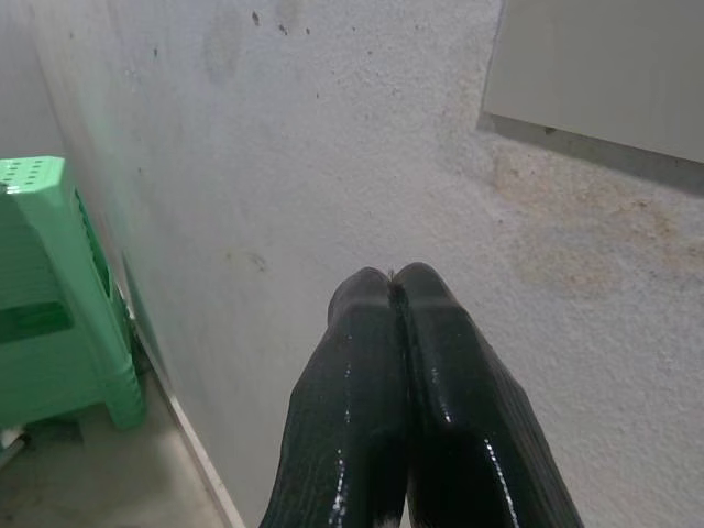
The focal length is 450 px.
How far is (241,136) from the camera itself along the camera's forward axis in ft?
1.098

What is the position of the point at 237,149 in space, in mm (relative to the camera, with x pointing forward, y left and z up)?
(347, 89, 87)

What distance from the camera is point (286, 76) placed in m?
0.262

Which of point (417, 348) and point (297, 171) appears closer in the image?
point (417, 348)

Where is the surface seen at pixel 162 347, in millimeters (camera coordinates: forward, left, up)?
(999, 424, -195)

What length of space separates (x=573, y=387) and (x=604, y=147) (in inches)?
3.38

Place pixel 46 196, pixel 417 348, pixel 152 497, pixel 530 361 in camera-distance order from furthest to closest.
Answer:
pixel 152 497 > pixel 46 196 > pixel 530 361 > pixel 417 348

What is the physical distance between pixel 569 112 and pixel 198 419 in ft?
2.918

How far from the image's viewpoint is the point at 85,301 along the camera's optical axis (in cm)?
86.9

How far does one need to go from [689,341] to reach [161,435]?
113.2 centimetres

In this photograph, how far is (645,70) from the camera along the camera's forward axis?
11.4cm

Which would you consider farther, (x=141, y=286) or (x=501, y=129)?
(x=141, y=286)

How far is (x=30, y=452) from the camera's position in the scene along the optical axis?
39.07 inches

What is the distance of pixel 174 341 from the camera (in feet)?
2.735

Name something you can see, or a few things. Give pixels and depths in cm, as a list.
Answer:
- green stool (55,296): 84.8 cm

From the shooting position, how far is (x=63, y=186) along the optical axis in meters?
0.826

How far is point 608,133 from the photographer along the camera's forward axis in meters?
0.127

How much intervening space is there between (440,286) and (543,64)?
0.300 feet
